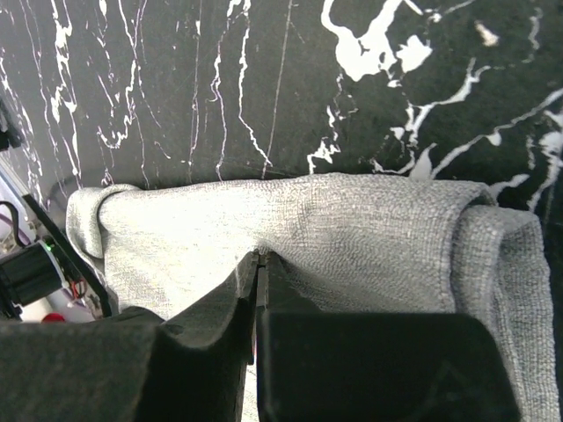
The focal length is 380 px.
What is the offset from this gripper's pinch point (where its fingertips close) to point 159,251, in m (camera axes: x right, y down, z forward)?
(-0.056, 0.002, 0.053)

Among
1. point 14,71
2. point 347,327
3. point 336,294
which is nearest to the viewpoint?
point 347,327

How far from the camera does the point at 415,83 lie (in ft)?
0.289

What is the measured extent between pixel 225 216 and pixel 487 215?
0.093 m

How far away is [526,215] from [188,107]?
0.406 ft

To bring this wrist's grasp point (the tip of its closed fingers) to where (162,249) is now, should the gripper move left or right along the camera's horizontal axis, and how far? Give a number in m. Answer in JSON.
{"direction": "left", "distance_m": 0.053}

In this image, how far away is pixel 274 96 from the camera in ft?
0.394

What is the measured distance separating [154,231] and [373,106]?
0.135 m

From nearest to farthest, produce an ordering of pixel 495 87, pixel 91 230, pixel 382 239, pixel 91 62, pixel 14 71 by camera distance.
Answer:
pixel 495 87, pixel 382 239, pixel 91 62, pixel 91 230, pixel 14 71

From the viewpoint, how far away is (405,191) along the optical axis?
0.094m

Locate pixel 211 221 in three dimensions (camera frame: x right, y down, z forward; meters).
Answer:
(-0.028, 0.005, 0.155)

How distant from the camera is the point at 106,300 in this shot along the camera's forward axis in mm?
406

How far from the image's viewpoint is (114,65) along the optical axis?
183 mm

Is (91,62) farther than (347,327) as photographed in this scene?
Yes

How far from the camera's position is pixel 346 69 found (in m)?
0.099

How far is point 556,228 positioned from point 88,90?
229mm

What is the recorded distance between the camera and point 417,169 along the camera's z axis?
0.097 m

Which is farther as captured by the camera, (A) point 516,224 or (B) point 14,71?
(B) point 14,71

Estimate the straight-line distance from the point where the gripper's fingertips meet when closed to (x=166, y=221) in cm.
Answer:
5.7

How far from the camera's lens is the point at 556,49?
6.9cm

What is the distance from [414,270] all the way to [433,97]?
4.1cm

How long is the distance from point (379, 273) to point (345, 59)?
5.7cm

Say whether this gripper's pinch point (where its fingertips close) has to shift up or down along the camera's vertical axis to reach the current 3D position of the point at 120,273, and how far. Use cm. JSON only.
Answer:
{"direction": "down", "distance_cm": 2.5}

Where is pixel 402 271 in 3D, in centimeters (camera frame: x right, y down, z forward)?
(3.1, 1.5, 9.8)

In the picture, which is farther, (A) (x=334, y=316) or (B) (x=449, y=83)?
(B) (x=449, y=83)

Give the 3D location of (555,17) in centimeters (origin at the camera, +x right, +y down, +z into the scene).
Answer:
(4.8, -3.4, 6.7)

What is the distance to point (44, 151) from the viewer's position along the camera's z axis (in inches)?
13.18
